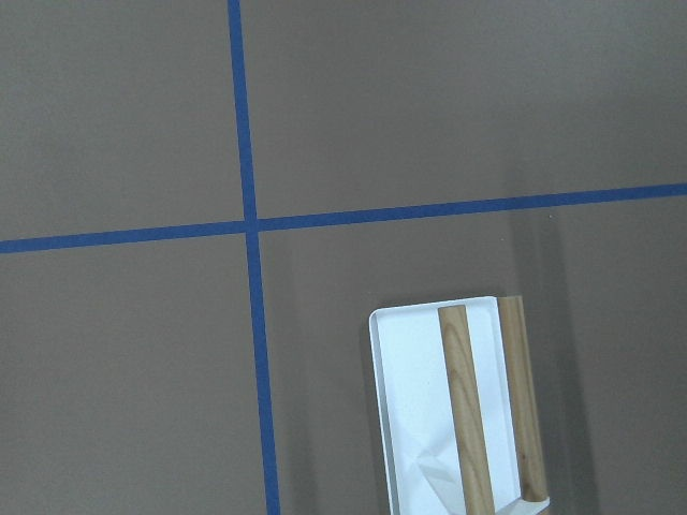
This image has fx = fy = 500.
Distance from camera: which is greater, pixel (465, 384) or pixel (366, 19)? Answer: Pixel (366, 19).
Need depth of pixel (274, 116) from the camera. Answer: Roughly 0.406 metres.
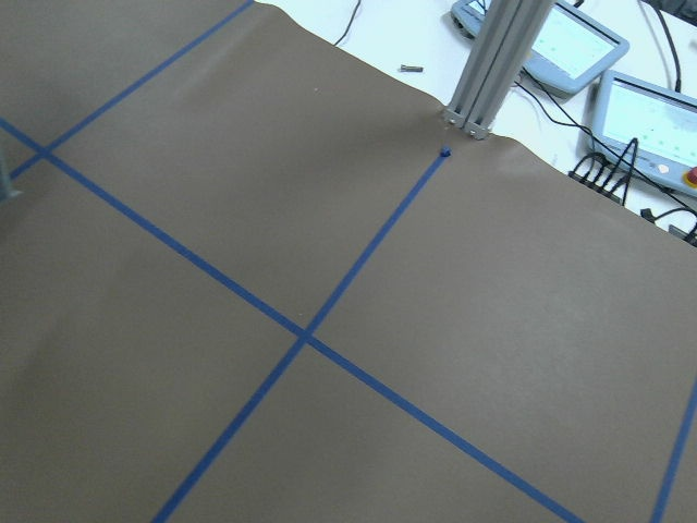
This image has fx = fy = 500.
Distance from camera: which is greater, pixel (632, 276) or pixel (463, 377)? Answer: Pixel (632, 276).
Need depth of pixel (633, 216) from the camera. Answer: Roughly 0.674 metres.
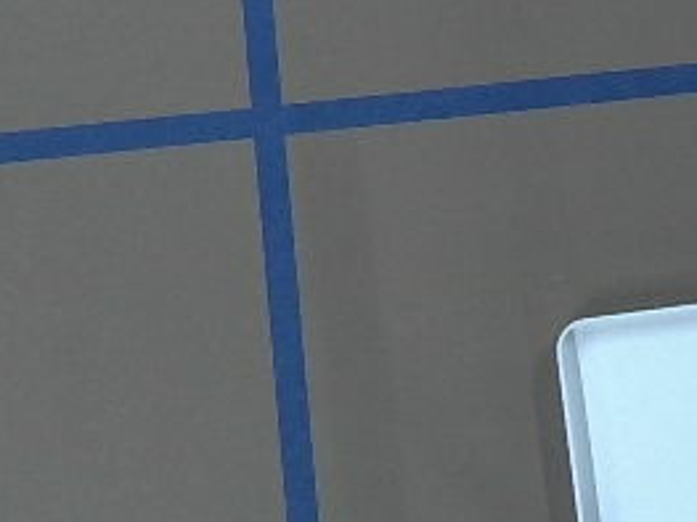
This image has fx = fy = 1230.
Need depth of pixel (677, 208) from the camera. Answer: Roughly 0.395 metres.
